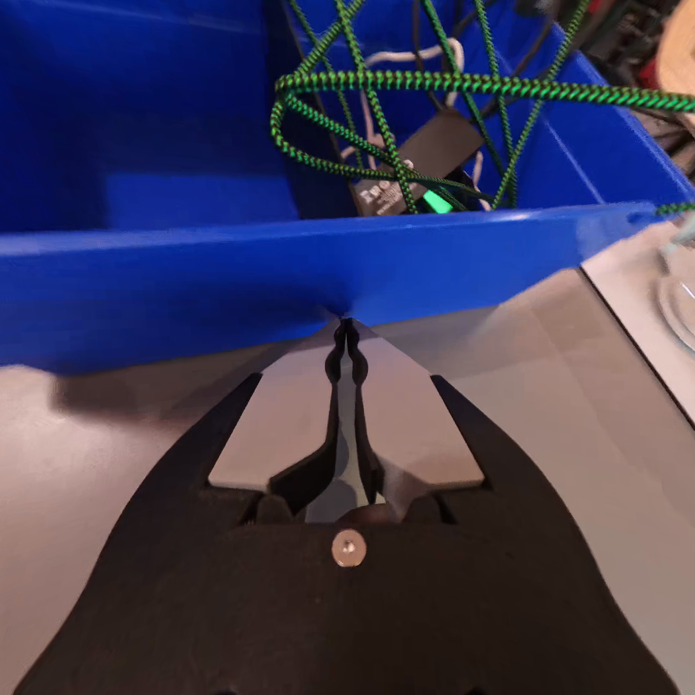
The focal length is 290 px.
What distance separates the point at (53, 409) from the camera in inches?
I'd estimate 5 inches.
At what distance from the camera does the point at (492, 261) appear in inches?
I'd estimate 5 inches.
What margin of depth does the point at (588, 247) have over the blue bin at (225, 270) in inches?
I'd say 2 inches.
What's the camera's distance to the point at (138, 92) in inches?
Close to 8 inches.
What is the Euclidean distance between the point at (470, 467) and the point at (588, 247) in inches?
Approximately 5 inches.
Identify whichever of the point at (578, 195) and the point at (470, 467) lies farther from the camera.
The point at (578, 195) is the more distant one.
